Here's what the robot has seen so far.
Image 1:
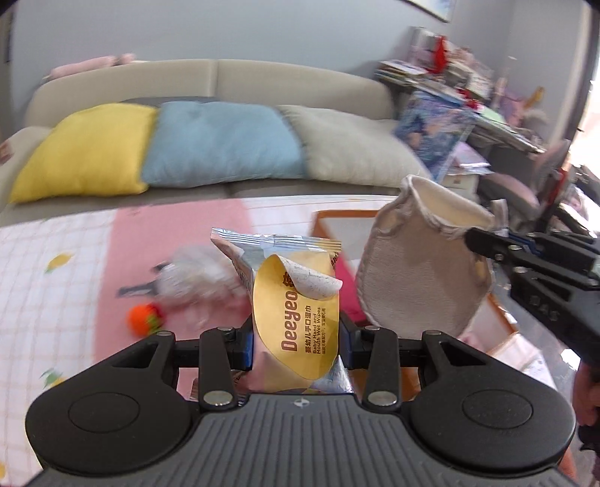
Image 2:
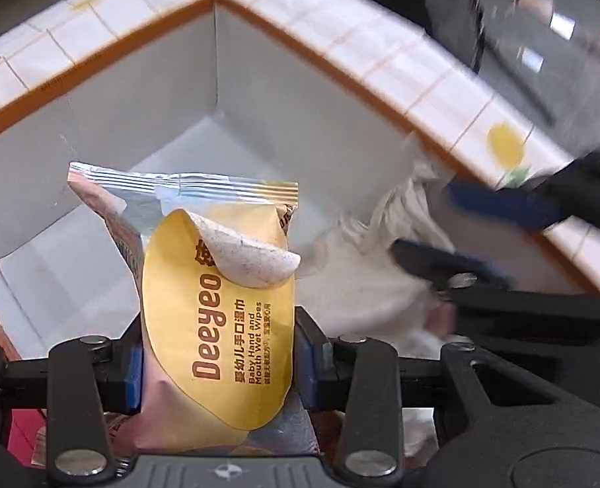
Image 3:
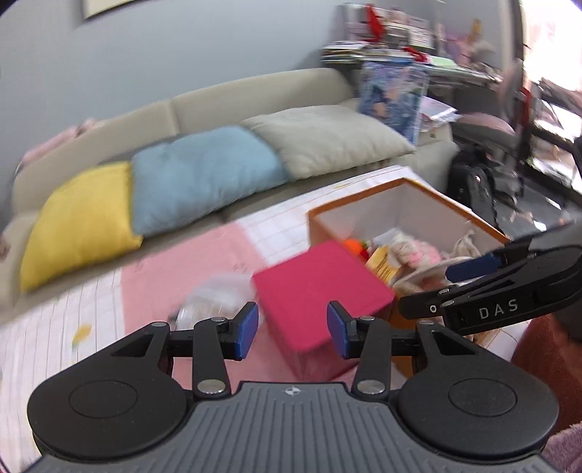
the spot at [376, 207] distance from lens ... 47 cm
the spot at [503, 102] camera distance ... 100 cm
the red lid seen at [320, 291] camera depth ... 28 cm
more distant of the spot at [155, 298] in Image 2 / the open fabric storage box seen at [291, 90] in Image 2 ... the open fabric storage box seen at [291, 90] in Image 2
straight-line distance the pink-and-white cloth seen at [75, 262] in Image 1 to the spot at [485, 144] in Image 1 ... 210 cm
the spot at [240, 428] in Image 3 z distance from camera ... 5 cm
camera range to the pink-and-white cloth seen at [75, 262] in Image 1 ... 38 cm
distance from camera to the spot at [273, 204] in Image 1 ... 61 cm
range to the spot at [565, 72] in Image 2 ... 113 cm
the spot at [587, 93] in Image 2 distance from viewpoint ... 111 cm
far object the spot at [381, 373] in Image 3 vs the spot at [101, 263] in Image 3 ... the spot at [101, 263] in Image 3
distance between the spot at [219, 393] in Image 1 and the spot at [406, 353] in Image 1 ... 6 cm
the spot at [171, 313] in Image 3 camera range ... 42 cm
